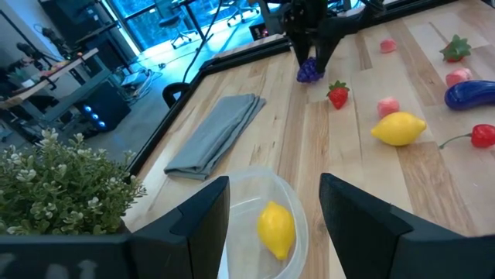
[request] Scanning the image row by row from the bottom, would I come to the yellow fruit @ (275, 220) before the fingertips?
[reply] Yes.
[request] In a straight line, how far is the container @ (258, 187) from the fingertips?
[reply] 0.274m.
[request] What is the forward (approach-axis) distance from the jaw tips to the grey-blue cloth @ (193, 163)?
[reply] 0.306m.
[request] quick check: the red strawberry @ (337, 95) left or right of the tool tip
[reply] Right.
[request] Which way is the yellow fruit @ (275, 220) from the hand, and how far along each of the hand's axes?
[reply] Right by 0.017m, then down by 0.116m, then forward by 0.128m.
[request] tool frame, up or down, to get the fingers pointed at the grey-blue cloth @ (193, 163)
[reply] Down.
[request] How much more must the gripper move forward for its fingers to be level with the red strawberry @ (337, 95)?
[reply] 0.342m.
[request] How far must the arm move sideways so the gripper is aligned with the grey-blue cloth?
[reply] Left by 0.110m.
